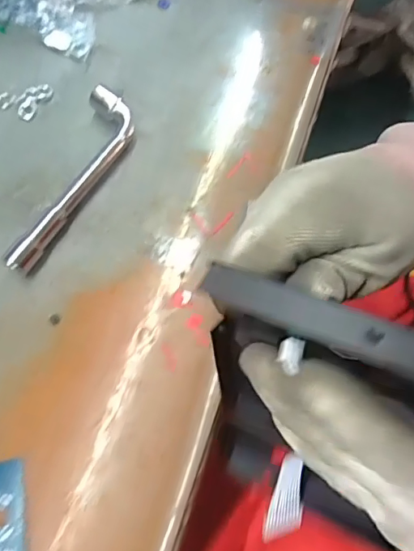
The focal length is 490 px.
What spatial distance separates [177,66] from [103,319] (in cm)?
22.6

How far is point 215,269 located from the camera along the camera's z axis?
0.179m

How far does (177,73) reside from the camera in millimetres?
411

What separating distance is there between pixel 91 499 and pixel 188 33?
1.222 ft

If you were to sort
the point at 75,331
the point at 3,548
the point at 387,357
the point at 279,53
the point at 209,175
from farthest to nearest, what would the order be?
the point at 279,53, the point at 209,175, the point at 75,331, the point at 3,548, the point at 387,357

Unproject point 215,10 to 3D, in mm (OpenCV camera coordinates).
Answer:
(7, -235, 423)

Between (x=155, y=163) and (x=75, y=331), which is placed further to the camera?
(x=155, y=163)

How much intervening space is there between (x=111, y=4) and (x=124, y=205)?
0.698 feet

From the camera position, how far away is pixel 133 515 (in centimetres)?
30.9

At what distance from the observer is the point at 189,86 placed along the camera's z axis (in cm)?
40.8

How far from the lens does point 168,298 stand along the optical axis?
34.6 centimetres

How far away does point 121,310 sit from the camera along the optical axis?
0.346 m

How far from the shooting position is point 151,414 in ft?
1.079

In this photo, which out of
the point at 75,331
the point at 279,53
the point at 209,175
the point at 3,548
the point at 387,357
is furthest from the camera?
the point at 279,53

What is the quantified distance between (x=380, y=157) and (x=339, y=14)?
276 mm

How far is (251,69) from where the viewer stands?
41.1 cm

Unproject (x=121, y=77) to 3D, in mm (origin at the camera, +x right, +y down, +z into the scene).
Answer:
(-74, -170, 410)

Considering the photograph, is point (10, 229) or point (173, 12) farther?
point (173, 12)

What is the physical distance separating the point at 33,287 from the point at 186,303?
11.3 centimetres

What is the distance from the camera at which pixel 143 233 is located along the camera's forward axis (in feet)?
1.197

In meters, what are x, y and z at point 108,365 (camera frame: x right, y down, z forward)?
(-0.068, 0.060, 0.334)

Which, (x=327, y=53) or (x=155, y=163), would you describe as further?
(x=327, y=53)

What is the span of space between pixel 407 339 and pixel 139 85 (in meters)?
0.335
